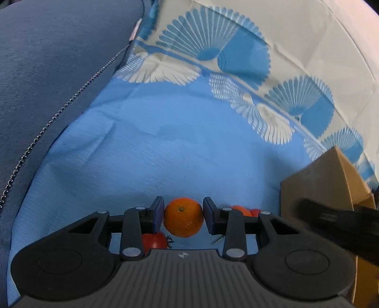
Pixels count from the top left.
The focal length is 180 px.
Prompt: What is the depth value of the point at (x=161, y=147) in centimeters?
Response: In this image, the depth of the point at (x=161, y=147) is roughly 24.0 centimetres.

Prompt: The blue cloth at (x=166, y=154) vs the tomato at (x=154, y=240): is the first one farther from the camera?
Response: yes

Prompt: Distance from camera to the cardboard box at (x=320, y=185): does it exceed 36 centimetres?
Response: no

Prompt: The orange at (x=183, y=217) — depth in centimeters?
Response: Measured from the camera, the orange at (x=183, y=217) is 12.7 centimetres away.

